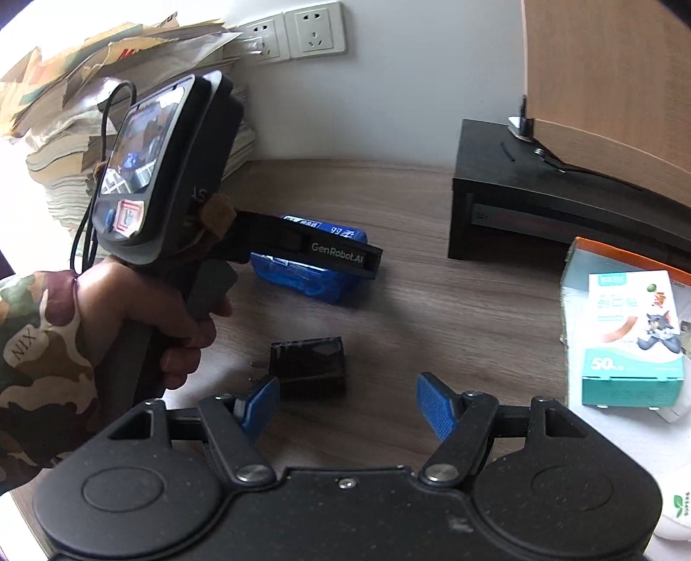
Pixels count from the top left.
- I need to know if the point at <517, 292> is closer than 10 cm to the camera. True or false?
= false
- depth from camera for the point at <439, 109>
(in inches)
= 13.9
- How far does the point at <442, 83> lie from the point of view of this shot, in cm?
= 32.7
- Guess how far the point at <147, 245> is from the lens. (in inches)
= 4.3
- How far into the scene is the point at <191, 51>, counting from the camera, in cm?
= 26.4
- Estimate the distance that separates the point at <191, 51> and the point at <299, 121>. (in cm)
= 20.8
